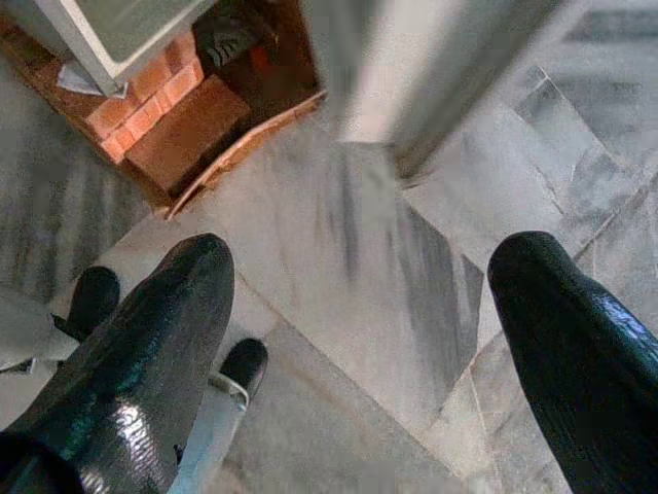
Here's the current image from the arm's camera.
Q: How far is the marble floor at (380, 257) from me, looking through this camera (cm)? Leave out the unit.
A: 74.6
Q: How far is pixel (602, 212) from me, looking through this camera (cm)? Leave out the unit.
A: 83.6
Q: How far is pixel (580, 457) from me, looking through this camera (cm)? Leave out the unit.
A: 7.0
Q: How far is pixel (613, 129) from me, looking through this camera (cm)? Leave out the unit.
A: 87.9
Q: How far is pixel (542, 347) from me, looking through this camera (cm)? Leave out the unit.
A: 7.9
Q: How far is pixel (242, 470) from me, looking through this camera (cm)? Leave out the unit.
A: 65.7
